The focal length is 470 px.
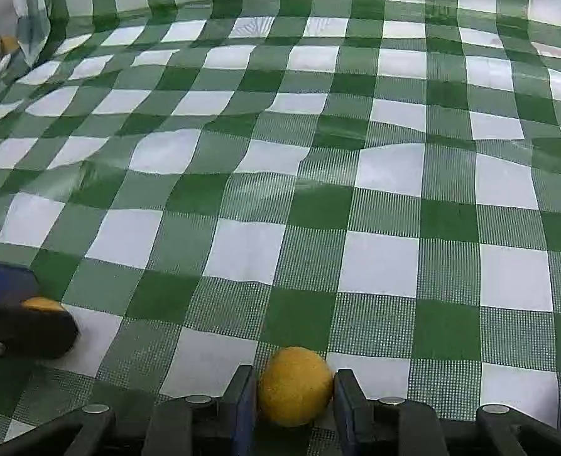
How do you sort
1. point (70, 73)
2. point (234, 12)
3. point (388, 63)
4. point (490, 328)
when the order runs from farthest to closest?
point (234, 12)
point (70, 73)
point (388, 63)
point (490, 328)

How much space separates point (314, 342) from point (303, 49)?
22.3 centimetres

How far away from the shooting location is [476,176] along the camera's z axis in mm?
223

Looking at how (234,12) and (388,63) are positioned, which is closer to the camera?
(388,63)

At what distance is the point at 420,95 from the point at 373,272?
0.456 ft

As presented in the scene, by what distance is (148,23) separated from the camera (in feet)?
1.30

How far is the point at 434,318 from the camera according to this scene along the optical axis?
178mm

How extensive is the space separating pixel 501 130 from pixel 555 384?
160mm

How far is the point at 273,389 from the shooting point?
0.437 feet

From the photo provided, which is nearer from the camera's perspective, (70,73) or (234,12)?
(70,73)

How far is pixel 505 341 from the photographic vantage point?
0.17m

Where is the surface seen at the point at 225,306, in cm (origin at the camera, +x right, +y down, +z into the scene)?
(-2.3, 3.3, 19.4)

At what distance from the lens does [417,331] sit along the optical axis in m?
0.18

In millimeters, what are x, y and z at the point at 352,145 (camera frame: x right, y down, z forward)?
(38, -44, 246)

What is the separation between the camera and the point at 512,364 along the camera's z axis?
0.16 metres

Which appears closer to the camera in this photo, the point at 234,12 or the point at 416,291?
the point at 416,291

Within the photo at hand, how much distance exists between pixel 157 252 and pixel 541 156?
0.21 metres

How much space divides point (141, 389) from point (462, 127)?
21.9cm

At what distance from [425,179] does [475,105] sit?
0.09 meters

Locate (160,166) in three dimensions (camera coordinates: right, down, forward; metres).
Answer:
(-0.064, -0.033, 0.245)

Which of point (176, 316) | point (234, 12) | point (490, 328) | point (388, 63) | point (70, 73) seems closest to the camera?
point (490, 328)

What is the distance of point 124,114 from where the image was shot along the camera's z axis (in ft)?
0.95

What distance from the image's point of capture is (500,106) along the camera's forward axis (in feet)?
0.88
